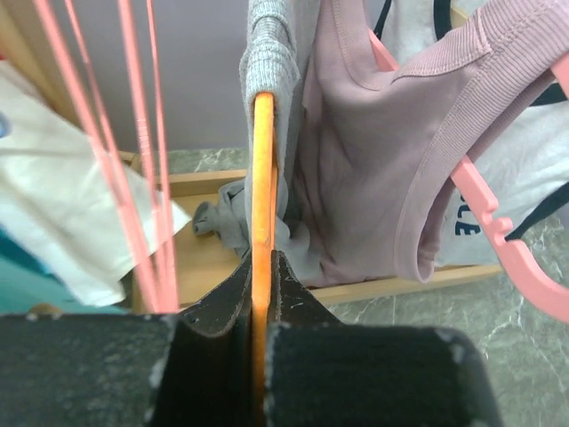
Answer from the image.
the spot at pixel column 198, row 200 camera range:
61 centimeters
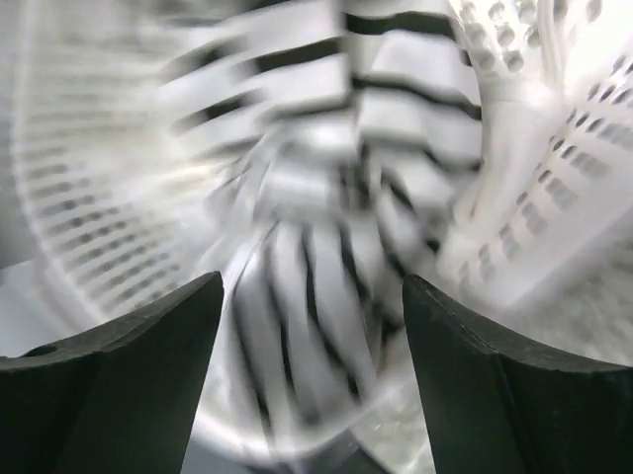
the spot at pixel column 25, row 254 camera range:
32 centimeters
